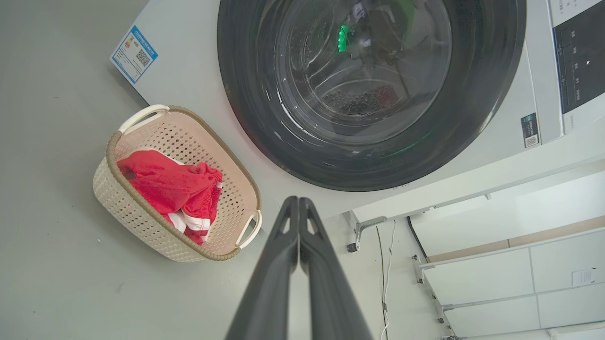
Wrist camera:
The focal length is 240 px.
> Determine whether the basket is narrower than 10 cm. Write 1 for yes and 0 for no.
0
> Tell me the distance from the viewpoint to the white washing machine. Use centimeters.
44.5 cm
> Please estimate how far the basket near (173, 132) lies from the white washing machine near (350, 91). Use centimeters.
36.1 cm
